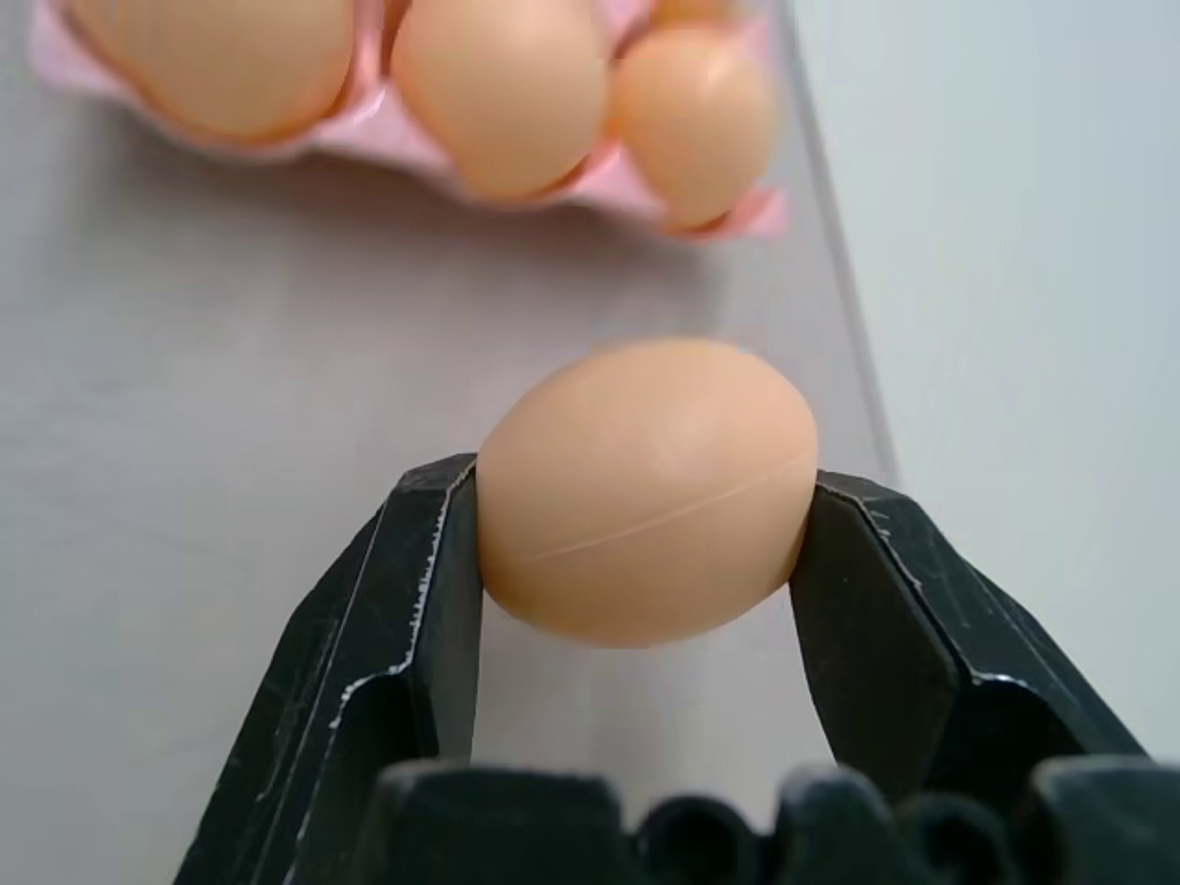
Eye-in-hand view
<question>will need to grip the loose egg, how wide is it
a: 10.9 centimetres b: 18.0 centimetres c: 6.6 centimetres d: 4.0 centimetres</question>
<answer>d: 4.0 centimetres</answer>
